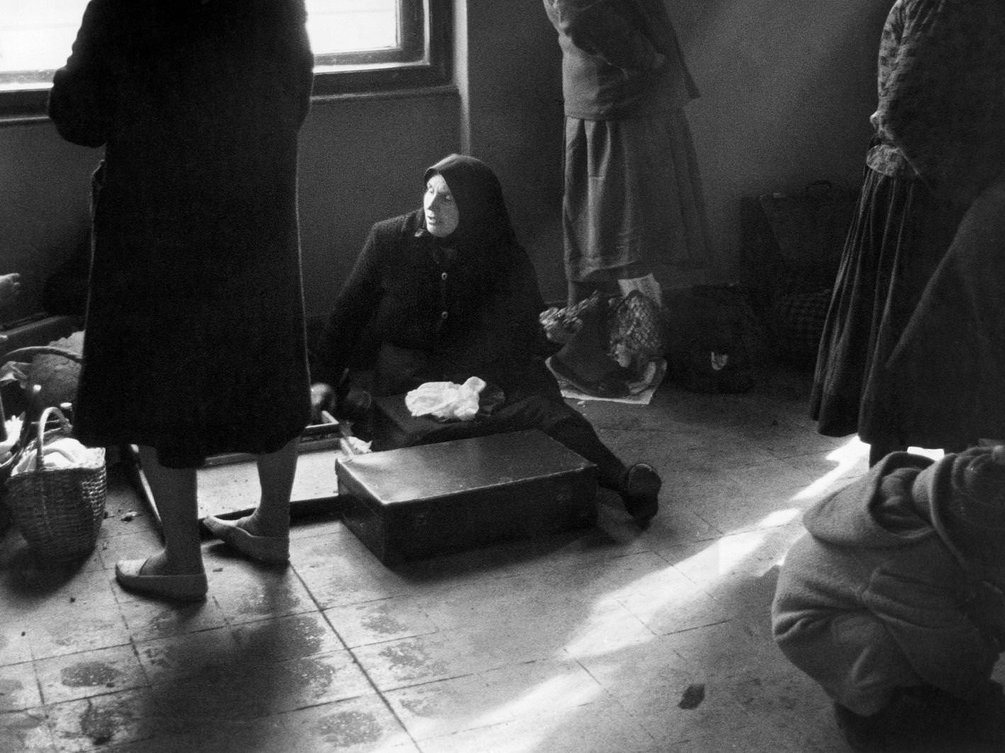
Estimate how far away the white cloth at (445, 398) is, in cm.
470.3
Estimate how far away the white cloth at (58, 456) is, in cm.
404.3
